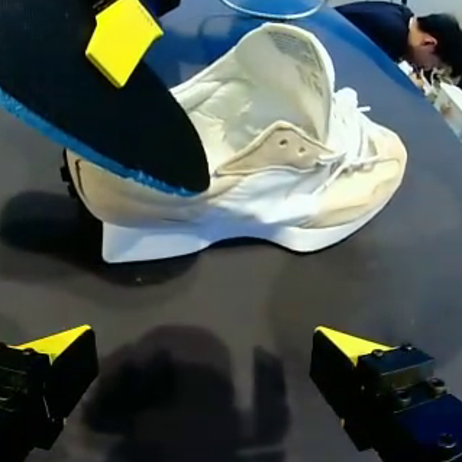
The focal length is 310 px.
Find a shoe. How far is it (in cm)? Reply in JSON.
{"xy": [303, 168], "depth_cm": 17.8}
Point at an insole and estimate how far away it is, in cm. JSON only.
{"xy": [3, 21], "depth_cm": 6.1}
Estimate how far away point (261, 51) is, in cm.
16.4
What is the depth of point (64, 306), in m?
0.203
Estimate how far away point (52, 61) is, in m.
0.077
